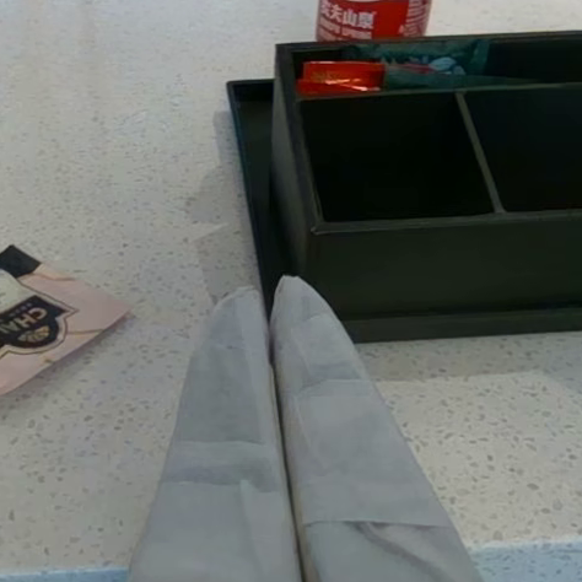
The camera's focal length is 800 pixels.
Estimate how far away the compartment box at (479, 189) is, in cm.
38.9
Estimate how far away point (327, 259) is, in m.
0.343
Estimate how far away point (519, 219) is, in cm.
33.4
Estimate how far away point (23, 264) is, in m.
0.423
